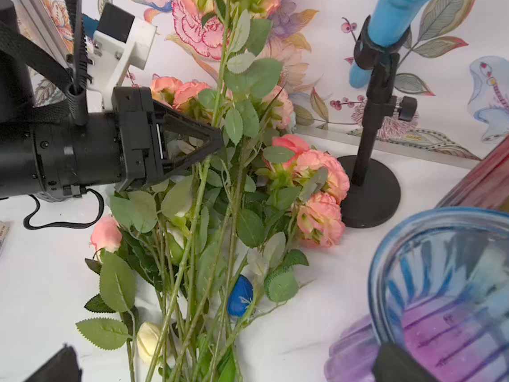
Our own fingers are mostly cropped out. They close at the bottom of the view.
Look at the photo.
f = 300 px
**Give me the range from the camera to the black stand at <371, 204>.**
15.5 inches

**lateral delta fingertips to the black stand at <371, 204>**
right by 7.4 inches

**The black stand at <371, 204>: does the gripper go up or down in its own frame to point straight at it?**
down

